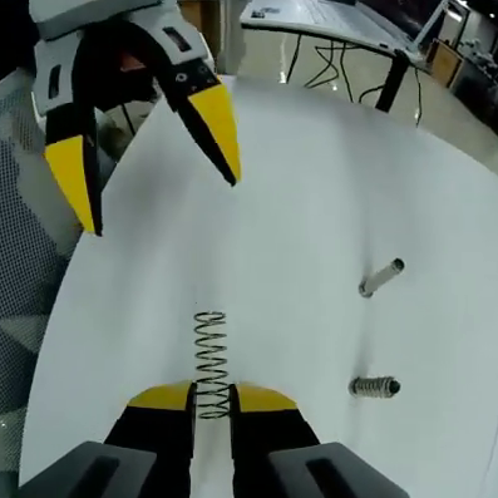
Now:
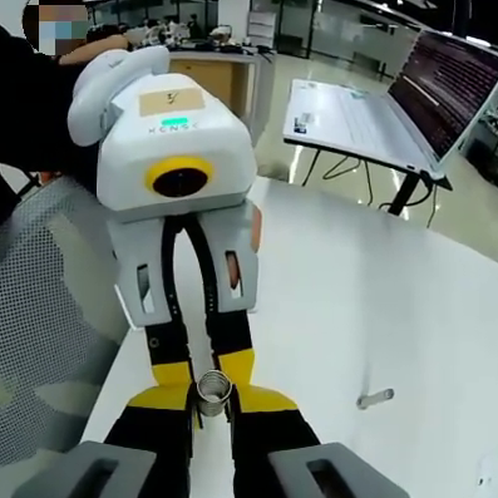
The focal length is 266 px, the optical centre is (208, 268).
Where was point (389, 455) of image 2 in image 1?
[410, 359]
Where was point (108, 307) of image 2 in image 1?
[66, 206]
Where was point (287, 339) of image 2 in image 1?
[268, 214]
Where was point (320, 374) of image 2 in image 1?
[313, 253]
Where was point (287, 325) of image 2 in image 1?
[267, 200]
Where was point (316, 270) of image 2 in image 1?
[295, 149]
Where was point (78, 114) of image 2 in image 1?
moved
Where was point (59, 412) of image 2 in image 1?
[21, 333]
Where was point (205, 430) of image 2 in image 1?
[177, 327]
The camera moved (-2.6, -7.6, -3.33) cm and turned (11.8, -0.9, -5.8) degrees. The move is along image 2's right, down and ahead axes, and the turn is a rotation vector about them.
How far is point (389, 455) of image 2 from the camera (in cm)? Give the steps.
In image 1: (410, 359)
Lens distortion: too large to triangulate
Depth ≈ 19.5 cm
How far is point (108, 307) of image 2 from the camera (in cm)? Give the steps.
In image 1: (66, 206)
Lens distortion: too large to triangulate
Depth ≈ 30.0 cm
